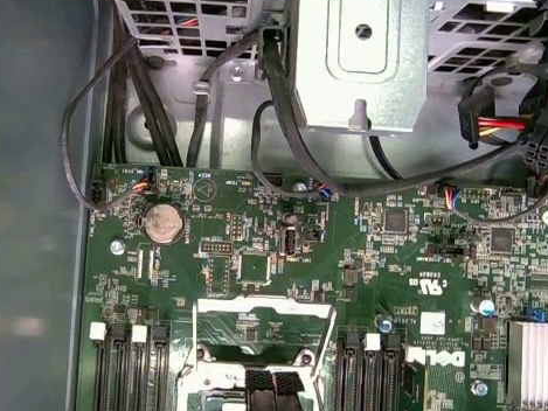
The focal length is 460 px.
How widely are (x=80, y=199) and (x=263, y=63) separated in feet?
0.341

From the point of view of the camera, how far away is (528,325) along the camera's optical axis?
249 mm

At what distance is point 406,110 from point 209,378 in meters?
0.160

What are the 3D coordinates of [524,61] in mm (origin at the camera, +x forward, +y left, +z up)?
(237, -124, 72)

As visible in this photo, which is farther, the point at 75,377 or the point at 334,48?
the point at 75,377

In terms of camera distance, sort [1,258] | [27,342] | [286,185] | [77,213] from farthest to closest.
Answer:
[286,185], [77,213], [27,342], [1,258]

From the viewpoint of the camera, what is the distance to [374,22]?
170 mm

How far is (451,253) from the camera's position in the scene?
0.820 feet

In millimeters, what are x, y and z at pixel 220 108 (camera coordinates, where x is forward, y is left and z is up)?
(259, 31, 55)

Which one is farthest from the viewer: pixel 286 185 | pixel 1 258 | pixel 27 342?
pixel 286 185

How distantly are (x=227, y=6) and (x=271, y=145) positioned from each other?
8.8 centimetres

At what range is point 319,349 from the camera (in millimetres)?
247

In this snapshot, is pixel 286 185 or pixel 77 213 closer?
pixel 77 213

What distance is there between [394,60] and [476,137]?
0.258ft

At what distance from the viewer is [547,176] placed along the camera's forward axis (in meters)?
0.258

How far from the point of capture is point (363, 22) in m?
0.170

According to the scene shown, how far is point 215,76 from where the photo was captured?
10.21 inches

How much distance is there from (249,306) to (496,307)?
0.433ft

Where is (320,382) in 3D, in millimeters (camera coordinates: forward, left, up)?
(245, -24, -92)

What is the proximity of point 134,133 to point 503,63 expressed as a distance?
20.1 centimetres

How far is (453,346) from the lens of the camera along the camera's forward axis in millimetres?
255

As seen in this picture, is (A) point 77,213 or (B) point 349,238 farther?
(B) point 349,238

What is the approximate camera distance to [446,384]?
0.832ft
